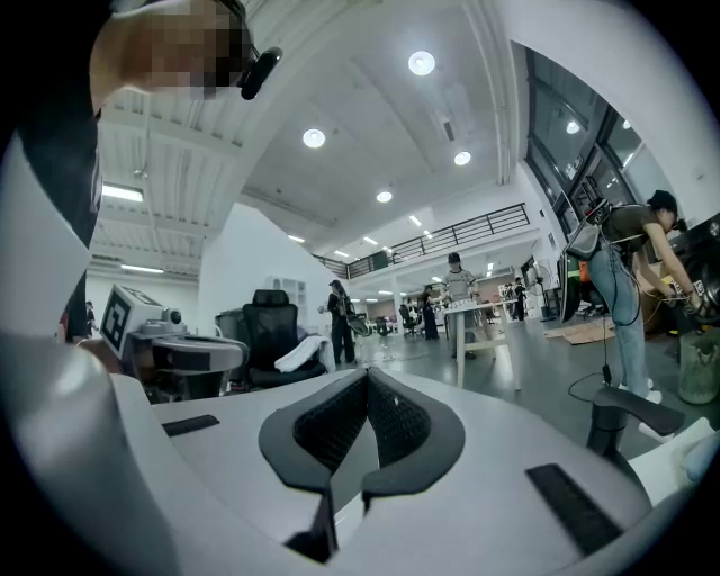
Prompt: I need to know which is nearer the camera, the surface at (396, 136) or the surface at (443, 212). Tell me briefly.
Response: The surface at (396, 136) is the nearer one.

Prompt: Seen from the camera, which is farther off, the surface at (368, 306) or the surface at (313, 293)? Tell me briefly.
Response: The more distant is the surface at (368, 306).

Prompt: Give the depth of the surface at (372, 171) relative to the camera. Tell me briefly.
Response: 16.9 feet, roughly.

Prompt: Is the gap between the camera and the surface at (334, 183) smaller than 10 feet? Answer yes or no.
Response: No

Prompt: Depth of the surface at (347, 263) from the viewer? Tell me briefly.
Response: About 28.1 feet.

